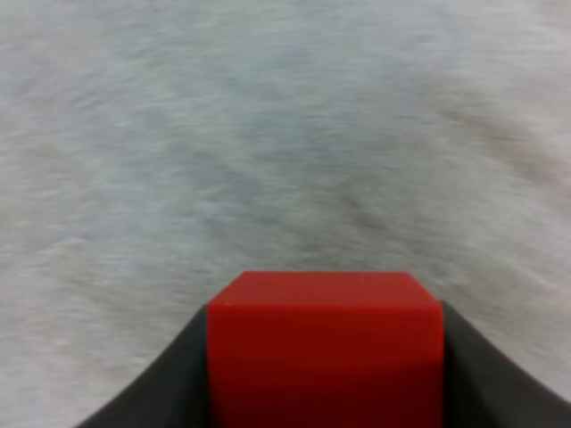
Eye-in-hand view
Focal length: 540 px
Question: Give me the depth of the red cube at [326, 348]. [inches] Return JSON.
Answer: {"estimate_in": 4.0}

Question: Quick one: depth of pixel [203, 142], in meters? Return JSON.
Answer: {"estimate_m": 0.252}

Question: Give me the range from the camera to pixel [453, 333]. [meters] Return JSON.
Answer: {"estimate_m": 0.107}

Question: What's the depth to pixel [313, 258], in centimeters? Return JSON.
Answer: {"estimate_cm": 24.8}

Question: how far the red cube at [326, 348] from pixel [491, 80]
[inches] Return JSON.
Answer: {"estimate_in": 7.8}

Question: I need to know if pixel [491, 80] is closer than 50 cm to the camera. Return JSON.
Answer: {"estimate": true}

